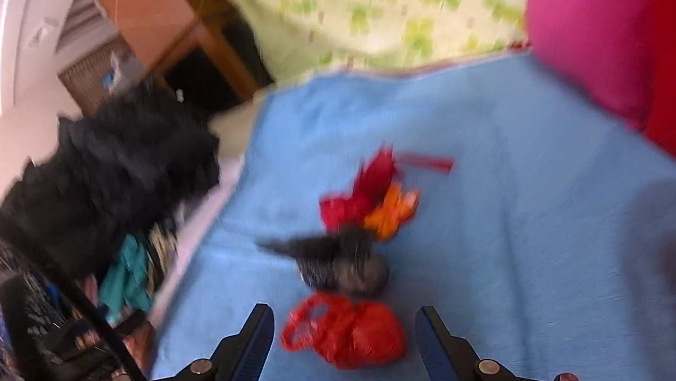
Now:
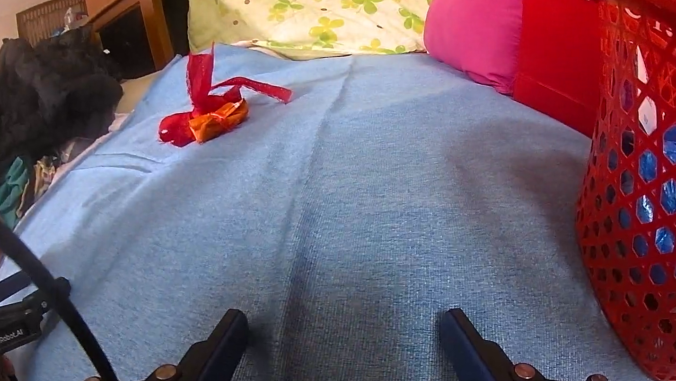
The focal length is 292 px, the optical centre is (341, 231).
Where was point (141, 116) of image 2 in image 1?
[257, 170]
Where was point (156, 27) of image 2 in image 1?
[228, 62]
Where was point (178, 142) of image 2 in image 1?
hidden
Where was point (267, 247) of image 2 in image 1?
out of view
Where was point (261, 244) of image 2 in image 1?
out of view
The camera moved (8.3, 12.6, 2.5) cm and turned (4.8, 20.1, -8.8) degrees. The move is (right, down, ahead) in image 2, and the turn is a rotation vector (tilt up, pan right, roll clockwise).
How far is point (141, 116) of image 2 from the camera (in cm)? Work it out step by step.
Same point in image 1: (257, 170)
Lens distortion: too large to triangulate
Depth by eye ≈ 49.0 cm
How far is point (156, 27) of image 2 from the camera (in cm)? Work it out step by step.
Same point in image 1: (228, 62)
Lens distortion: too large to triangulate
Depth by eye ≈ 65.7 cm
